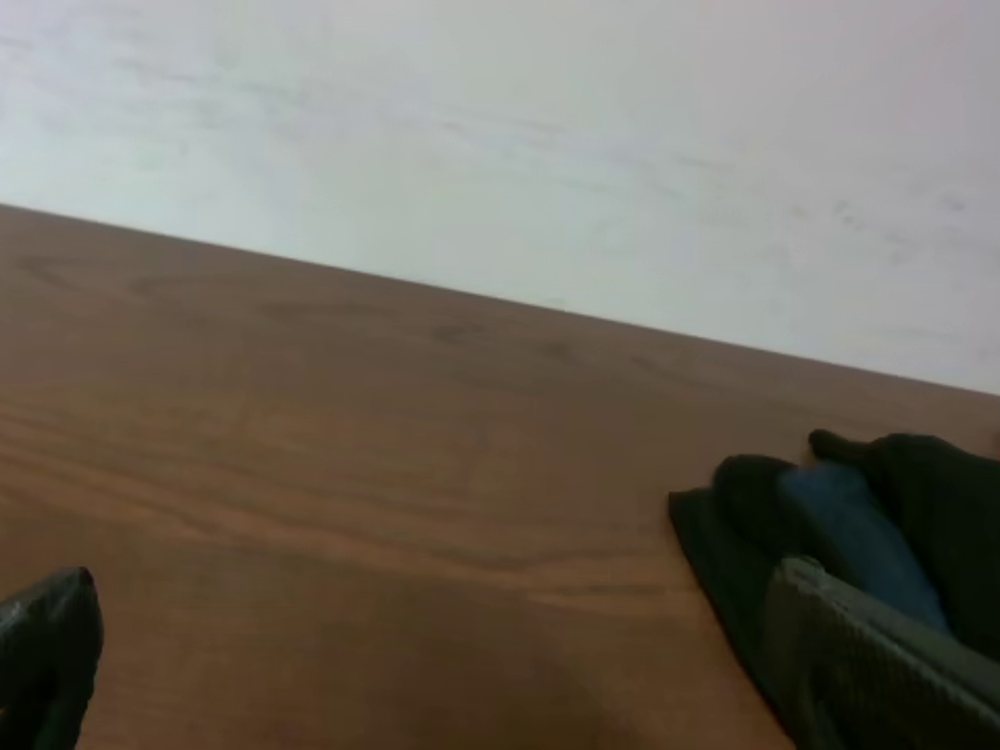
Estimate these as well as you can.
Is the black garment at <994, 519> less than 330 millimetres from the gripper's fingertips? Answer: no
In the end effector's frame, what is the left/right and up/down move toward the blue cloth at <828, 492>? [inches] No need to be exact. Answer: right 9 inches and down 6 inches
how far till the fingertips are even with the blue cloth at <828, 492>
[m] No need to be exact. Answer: 0.26 metres
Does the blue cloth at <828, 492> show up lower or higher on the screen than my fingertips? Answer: higher
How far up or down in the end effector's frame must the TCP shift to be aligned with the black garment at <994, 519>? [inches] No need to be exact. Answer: down 6 inches
